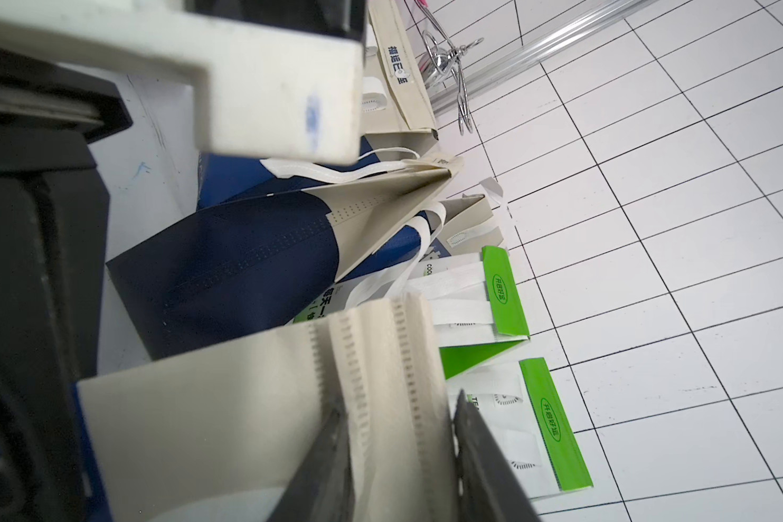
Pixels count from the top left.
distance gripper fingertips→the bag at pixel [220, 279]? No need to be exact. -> About 21 cm.
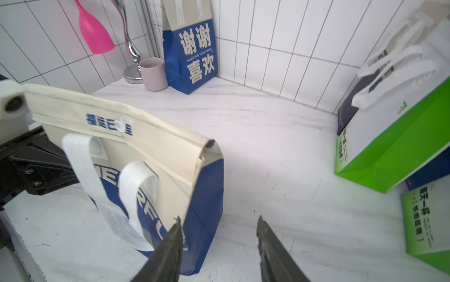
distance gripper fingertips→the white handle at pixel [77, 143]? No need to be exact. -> About 15 cm.
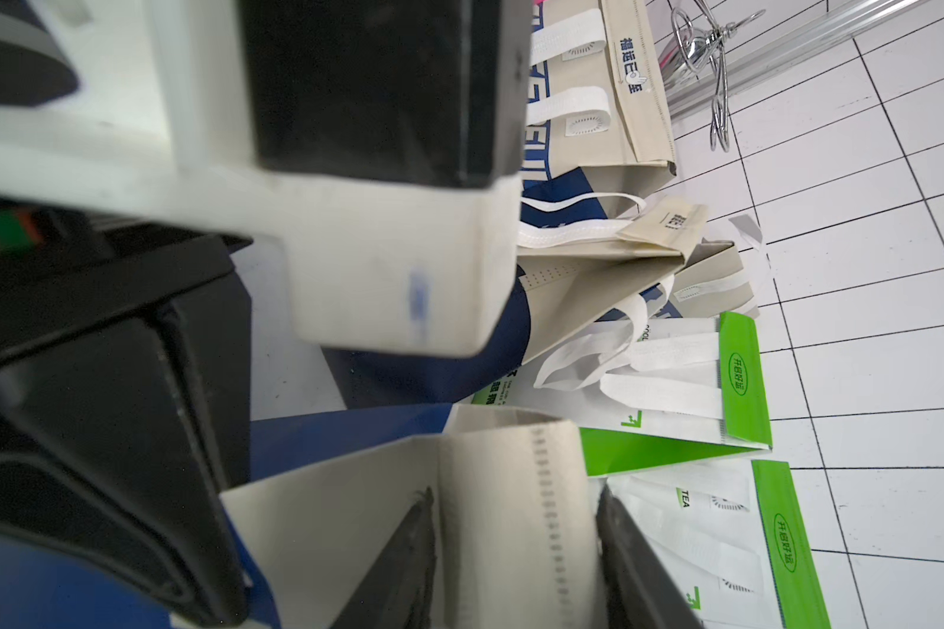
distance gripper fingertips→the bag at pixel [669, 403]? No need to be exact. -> About 25 cm.
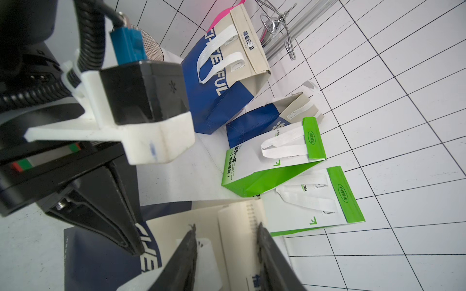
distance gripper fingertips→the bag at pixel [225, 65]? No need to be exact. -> About 33 cm.
